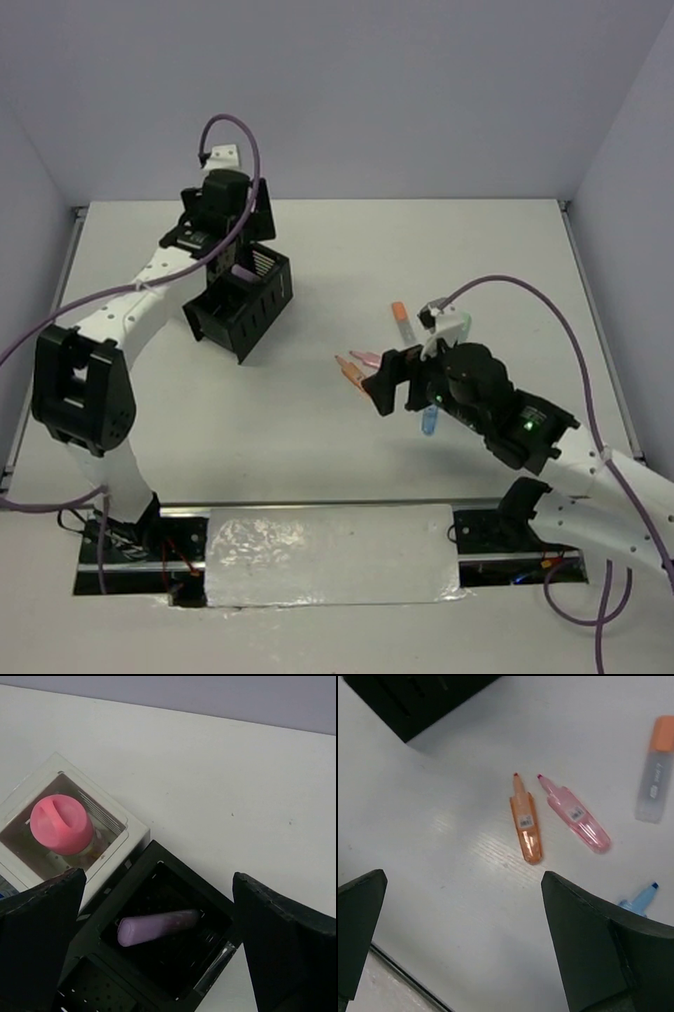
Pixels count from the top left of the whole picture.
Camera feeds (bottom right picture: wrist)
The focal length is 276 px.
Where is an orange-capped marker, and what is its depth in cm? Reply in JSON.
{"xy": [655, 770], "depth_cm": 29.4}
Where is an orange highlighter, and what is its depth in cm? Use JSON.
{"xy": [526, 826], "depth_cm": 31.3}
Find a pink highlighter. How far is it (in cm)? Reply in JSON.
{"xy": [575, 816], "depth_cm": 29.8}
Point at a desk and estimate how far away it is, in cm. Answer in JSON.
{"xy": [417, 816], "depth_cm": 37.8}
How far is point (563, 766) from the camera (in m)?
0.329
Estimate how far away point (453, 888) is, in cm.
33.7
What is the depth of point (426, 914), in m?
0.340
